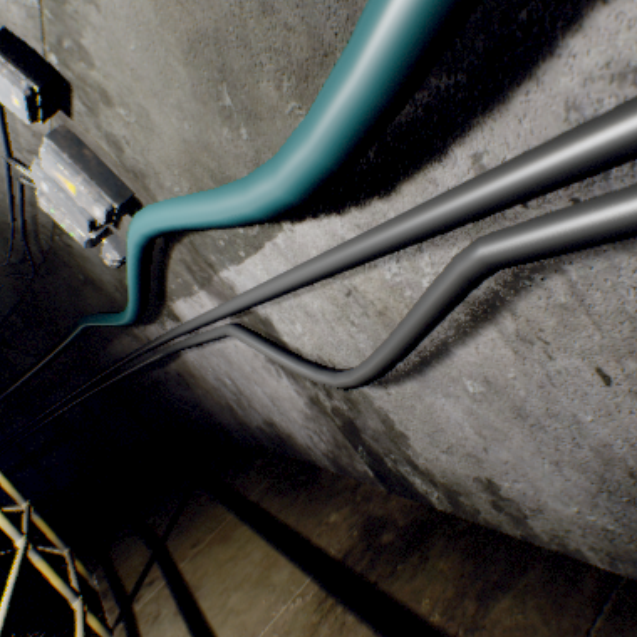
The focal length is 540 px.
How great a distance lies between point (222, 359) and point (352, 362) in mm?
1665

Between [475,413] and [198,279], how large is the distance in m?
1.57

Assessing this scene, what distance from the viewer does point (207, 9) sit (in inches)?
44.5

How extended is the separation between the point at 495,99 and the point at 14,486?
4450 millimetres

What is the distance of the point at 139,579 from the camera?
3.64 meters

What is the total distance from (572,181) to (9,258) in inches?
190

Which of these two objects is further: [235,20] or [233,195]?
[233,195]

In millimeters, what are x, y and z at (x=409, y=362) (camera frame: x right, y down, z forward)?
(272, 126, 1576)

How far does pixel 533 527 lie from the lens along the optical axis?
5.50ft

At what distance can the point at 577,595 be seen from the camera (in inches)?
59.2

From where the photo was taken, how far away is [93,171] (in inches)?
91.0

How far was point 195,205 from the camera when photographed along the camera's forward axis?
157 centimetres

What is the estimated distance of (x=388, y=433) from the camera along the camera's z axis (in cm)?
209

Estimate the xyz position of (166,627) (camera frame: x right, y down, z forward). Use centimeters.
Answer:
(-76, 155, 287)

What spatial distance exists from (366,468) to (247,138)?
1.75m

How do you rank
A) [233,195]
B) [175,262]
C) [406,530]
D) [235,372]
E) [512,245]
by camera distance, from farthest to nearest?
[235,372]
[175,262]
[406,530]
[233,195]
[512,245]

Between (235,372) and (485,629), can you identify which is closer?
(485,629)

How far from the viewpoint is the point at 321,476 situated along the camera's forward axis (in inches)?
125

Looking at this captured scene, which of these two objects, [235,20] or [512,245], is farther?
[235,20]

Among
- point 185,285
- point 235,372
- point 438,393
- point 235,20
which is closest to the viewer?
point 235,20

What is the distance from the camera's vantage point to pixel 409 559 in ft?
6.84

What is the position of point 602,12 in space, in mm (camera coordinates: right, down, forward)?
(342, -368, 604)

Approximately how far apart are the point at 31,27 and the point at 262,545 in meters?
2.54
